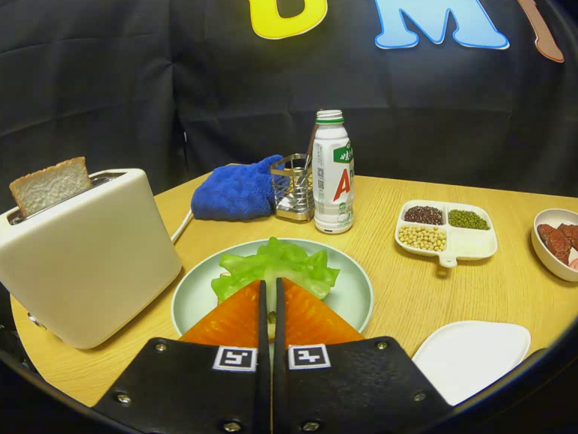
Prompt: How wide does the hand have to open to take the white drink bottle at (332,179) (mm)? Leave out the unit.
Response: 62

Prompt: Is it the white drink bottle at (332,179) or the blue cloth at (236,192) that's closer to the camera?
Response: white drink bottle

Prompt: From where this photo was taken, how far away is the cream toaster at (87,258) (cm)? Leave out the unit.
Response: 17.0

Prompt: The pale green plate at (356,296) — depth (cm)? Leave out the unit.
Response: 21.3

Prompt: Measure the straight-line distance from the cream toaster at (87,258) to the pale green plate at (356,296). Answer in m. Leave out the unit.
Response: 0.266

